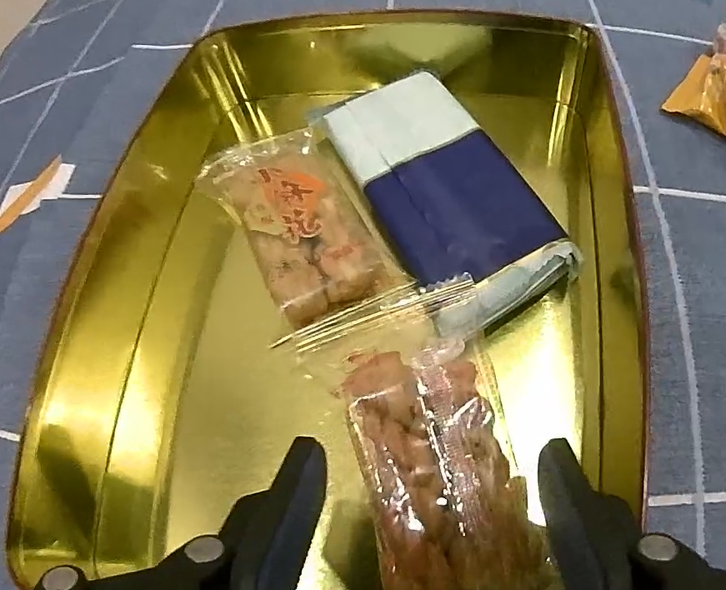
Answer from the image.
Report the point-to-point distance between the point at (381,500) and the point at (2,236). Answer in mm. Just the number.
270
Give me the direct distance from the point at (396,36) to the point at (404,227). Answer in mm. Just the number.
90
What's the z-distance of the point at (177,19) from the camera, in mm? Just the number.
317
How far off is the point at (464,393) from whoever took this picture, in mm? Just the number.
132
